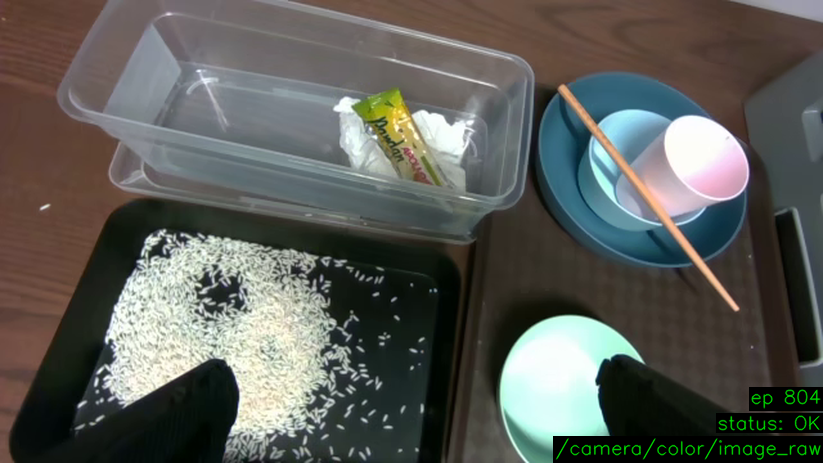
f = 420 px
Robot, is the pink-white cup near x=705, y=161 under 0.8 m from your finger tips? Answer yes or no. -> yes
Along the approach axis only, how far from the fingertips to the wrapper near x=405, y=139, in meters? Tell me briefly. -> 0.278 m ahead.
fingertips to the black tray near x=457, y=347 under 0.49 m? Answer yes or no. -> yes
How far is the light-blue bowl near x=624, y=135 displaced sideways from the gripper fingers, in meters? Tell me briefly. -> Roughly 0.196 m right for the light-blue bowl near x=624, y=135.
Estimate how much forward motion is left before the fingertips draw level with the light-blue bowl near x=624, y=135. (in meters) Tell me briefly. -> Something like 0.319 m.
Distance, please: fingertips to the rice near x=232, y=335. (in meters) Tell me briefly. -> 0.274 m from the fingertips.
